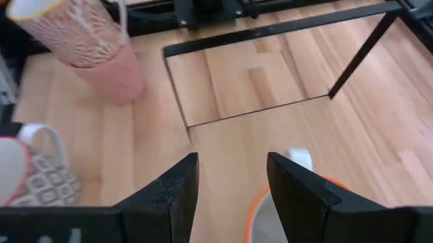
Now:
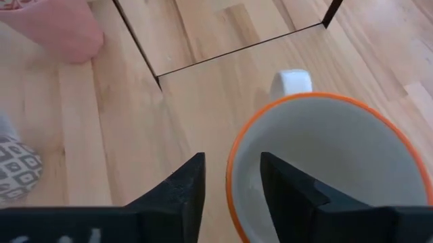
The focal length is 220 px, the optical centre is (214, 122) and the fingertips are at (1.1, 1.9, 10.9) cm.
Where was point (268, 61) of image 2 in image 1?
[281, 123]
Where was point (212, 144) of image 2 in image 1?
[231, 191]
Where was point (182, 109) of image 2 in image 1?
[207, 158]
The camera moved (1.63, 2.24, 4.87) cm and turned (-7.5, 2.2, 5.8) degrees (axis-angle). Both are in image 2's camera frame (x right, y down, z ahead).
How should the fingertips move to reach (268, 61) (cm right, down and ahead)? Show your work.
Match in image 1: (281, 123)
Lens distortion: small
With the camera's turn undone = (281, 123) rotated by (7.5, -2.2, -5.8) degrees = (271, 88)
Parallax in y = 88 - 61 = 27 px
Pixels from centre = 88 - 122 = -34 px
Depth = (focal length * move down - pixels from centre * move ahead) / parallax = (220 * 2.24 - (-34) * 4.87) / 27 = (492.8 - (-165.58)) / 27 = 658.38 / 27 = 24.4 cm
Right of the camera = (x - centre x) * depth / focal length = (268 - 214) * 24.4 / 220 = 6.0 cm
Down from the camera = (y - centre y) * depth / focal length = (61 - 122) * 24.4 / 220 = -6.8 cm
Offset = (right, down, depth) - fingertips = (6.0, -6.8, 24.4) - (1.1, 1.9, 10.9) = (4.9, -8.7, 13.5) cm
Between the fingers? no
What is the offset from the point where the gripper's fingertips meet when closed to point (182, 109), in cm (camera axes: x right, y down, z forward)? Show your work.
Match in image 1: (207, 158)
Lens distortion: small
With the camera's turn undone = (207, 158) rotated by (7.5, -2.2, -5.8) degrees = (201, 130)
Parallax in y = 130 - 109 = 21 px
Pixels from centre = 130 - 122 = 8 px
Depth = (focal length * move down - pixels from centre * move ahead) / parallax = (220 * 2.24 - 8 * 4.87) / 21 = (492.8 - 38.96) / 21 = 453.84 / 21 = 21.6 cm
Right of the camera = (x - centre x) * depth / focal length = (182 - 214) * 21.6 / 220 = -3.1 cm
Down from the camera = (y - centre y) * depth / focal length = (109 - 122) * 21.6 / 220 = -1.3 cm
Offset = (right, down, depth) - fingertips = (-3.1, -1.3, 21.6) - (1.1, 1.9, 10.9) = (-4.2, -3.2, 10.7) cm
Between the fingers? no
